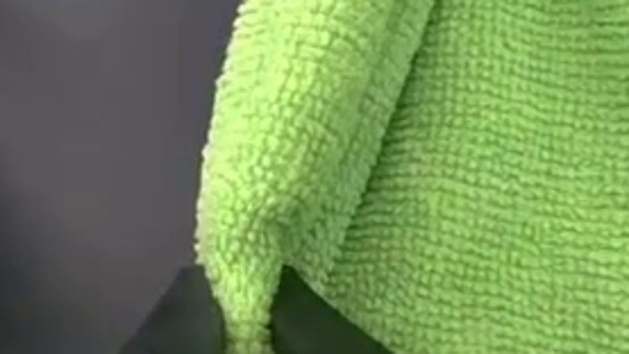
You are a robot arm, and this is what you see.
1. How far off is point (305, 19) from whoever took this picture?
102 mm
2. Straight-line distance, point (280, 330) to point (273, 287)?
11 mm
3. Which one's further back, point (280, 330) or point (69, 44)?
point (69, 44)
